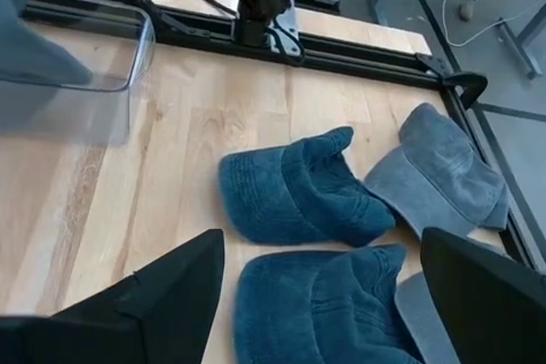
breadth of the grey hat seen at (432, 179) (centimetres)	15.9
